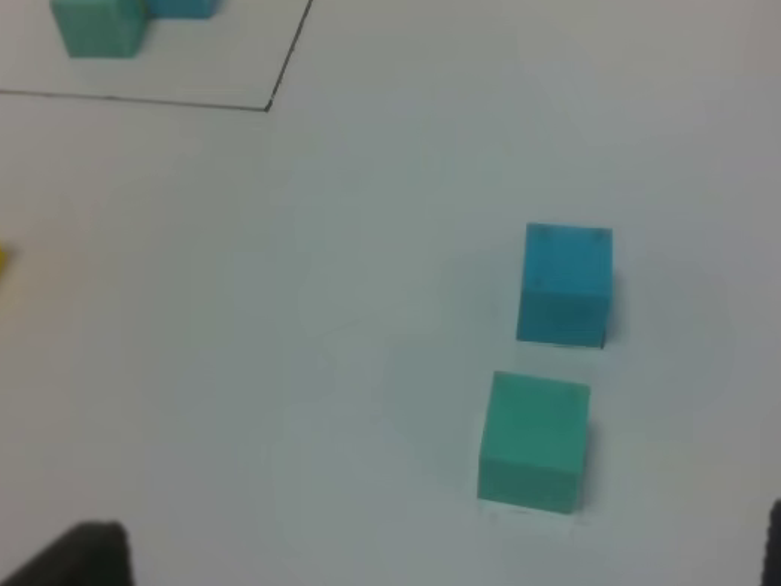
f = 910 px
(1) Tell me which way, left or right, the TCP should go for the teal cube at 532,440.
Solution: right
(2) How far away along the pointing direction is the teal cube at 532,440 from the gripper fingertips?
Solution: 21.2 cm
